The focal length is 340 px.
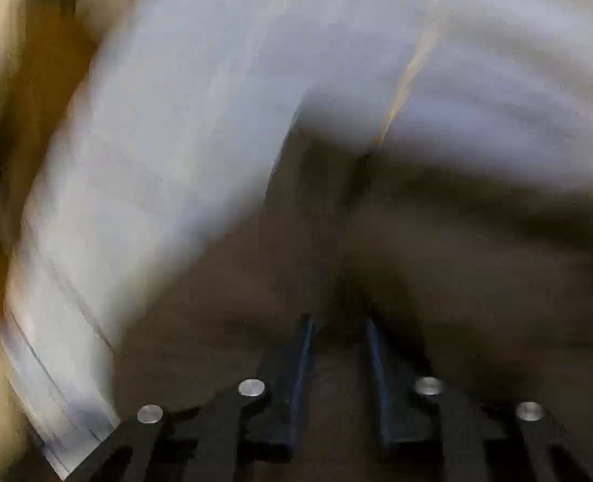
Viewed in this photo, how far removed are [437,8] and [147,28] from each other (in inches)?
14.67

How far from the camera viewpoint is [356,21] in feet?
0.727

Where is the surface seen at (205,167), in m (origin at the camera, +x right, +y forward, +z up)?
(-0.075, 0.262, 0.059)

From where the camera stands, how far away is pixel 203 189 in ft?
0.850

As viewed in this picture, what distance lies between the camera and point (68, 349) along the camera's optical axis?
1.081ft

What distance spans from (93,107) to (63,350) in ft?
1.055

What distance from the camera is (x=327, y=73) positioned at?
226 millimetres

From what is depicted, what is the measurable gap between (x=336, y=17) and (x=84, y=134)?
1.177 ft

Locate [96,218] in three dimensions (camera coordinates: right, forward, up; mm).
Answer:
(-225, 326, 24)

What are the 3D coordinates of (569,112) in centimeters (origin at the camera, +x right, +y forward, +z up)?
(16.9, 14.7, 8.3)

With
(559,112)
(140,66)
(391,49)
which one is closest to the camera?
(559,112)

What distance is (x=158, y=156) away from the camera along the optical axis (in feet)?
0.955

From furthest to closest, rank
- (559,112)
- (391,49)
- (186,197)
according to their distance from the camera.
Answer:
1. (186,197)
2. (391,49)
3. (559,112)

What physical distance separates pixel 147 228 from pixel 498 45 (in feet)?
1.050

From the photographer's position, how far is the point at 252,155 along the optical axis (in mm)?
242

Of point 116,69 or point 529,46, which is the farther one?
point 116,69

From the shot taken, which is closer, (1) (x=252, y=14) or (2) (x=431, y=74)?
(2) (x=431, y=74)

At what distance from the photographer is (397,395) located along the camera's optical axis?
0.077 meters

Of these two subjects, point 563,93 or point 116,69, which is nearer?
point 563,93

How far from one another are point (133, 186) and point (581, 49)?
1.326 ft

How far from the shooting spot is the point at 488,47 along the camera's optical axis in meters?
0.175

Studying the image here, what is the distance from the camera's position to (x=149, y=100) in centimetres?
31.6

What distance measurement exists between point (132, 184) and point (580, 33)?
415 millimetres
